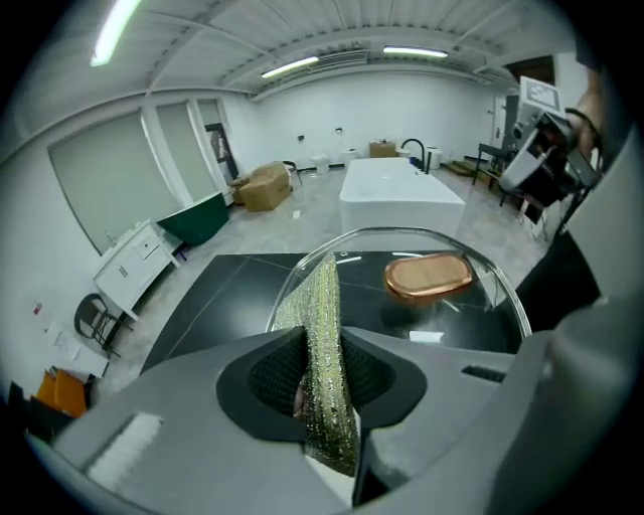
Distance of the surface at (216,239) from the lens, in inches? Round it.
About 82 in from the camera.
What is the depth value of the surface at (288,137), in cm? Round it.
That's 390 cm.
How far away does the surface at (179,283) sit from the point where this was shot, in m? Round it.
That's 1.47 m.
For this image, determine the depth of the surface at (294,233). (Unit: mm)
Maybe 1764 mm.
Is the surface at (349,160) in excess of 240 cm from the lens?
Yes
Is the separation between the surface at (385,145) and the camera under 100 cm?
No
